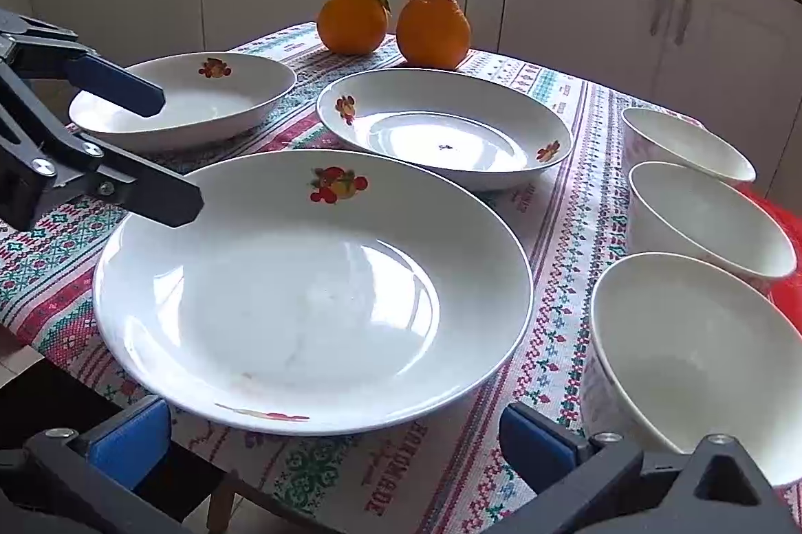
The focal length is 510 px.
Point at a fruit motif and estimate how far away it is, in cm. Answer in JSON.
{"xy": [333, 184], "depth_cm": 27.9}
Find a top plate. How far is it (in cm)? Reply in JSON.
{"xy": [214, 94], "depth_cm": 43.6}
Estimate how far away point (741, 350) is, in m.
0.167
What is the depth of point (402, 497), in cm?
16.3
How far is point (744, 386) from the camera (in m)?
0.161
